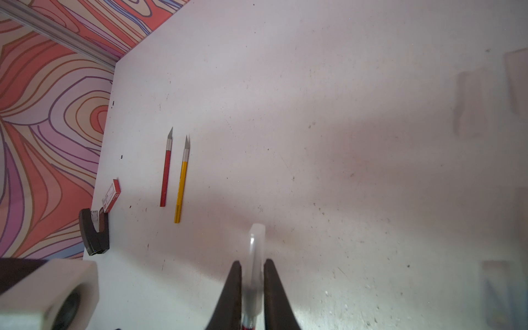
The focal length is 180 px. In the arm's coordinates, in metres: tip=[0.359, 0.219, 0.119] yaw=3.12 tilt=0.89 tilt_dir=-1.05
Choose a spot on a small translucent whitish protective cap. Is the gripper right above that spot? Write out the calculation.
Small translucent whitish protective cap: at (252, 298)
Spot straight below the gripper: (256, 270)
Gap right in the picture: about 0.014 m (measured parallel to the ground, though from here the point appears left of the landing spot)
Gap up in the picture: about -0.003 m
Picture right, in the arm's axes = (cos(yaw), sin(yaw)) = (cos(3.12), sin(3.12)) = (-1.000, 0.022)
Picture up, in the arm's axes = (-sin(yaw), cos(yaw)) = (-0.022, -1.000)
Move = gap right * picture right + gap up * picture up = 0.014 * (-1.000, 0.022) + (-0.003) * (-0.022, -1.000) = (-0.014, 0.003) m
Target = tip + move = (0.359, 0.219) + (-0.014, 0.003) = (0.345, 0.222) m
Distance to move = sqrt((-0.014)^2 + 0.003^2) = 0.014 m
Lined up (within 0.02 m)? 0.014 < 0.02, so yes
